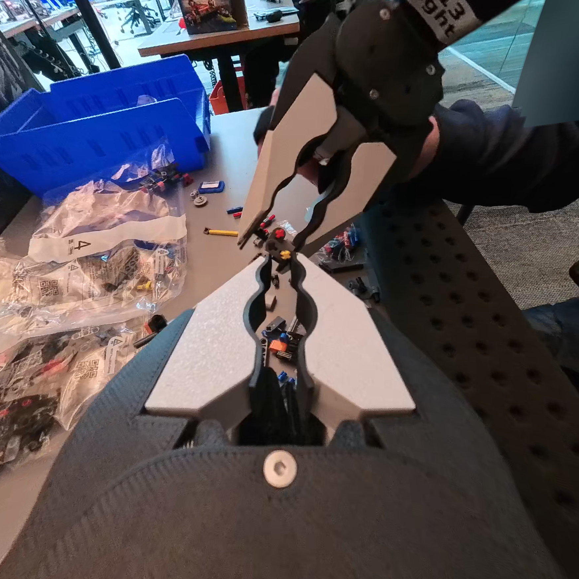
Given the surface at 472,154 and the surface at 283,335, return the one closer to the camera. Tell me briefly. Should be the surface at 283,335.
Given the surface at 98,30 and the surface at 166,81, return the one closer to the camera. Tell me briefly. Should be the surface at 166,81.
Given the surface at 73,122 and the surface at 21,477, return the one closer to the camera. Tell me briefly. Should be the surface at 21,477.
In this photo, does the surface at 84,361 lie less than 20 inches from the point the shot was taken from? yes
